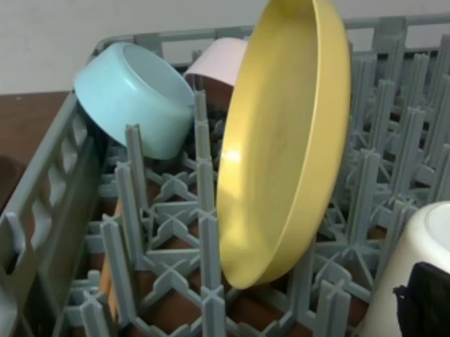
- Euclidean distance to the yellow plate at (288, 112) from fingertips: 9 inches
